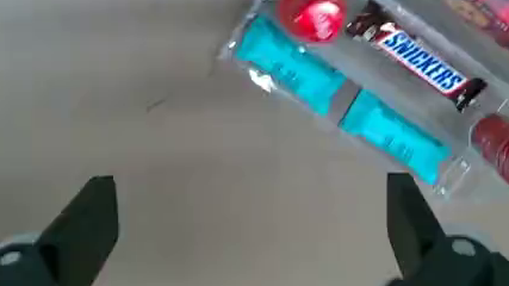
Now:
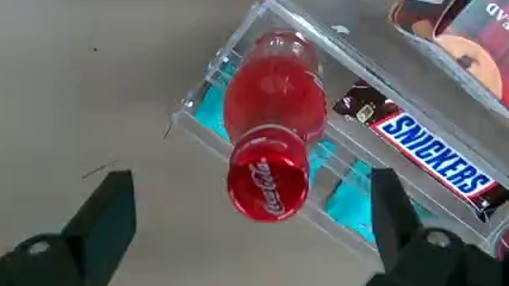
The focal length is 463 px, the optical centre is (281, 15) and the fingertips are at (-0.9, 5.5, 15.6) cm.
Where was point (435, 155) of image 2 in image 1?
[422, 61]
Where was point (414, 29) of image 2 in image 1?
out of view
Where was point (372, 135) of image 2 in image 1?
[374, 53]
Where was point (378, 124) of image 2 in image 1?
[379, 40]
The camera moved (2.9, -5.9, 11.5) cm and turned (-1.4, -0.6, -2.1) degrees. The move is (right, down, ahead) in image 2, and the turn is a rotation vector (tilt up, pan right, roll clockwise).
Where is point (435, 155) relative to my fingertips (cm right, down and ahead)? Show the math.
In image 1: (422, 61)
Lens distortion: small
Without the rotation = (422, 61) rotated by (1.4, 0.6, 2.1) degrees = (425, 55)
Parallax in y = 55 − 155 = -100 px
Pixels from centre = 55 − 15 = 40 px
Depth = (focal length × move down − pixels from centre × move ahead) / parallax = (463 × (-5.9) − 40 × 11.5) / (-100) = (-2731.7 − 460) / (-100) = -3191.7 / (-100) = 31.9 cm
Right of the camera = (x − centre x) × depth / focal length = (435 − 281) × 31.9 / 463 = 10.6 cm
Down from the camera = (y − centre y) × depth / focal length = (155 − 15) × 31.9 / 463 = 9.6 cm
From the fingertips = (right, down, depth) − fingertips = (10.6, 9.6, 31.9) − (-0.9, 5.5, 15.6) = (11.5, 4.1, 16.3) cm
If I closed now, would that point be between the fingertips? no
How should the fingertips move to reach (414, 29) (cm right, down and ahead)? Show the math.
In image 1: out of view, so can't triangulate
Depth ≈ 20.3 cm
Right of the camera = (x − centre x) × depth / focal length = (414 − 281) × 20.3 / 463 = 5.8 cm
Down from the camera = (y − centre y) × depth / focal length = (29 − 15) × 20.3 / 463 = 0.6 cm
From the fingertips = (right, down, depth) − fingertips = (5.8, 0.6, 20.3) − (-0.9, 5.5, 15.6) = (6.7, -4.9, 4.7) cm
If I closed now, would that point be between the fingertips? no
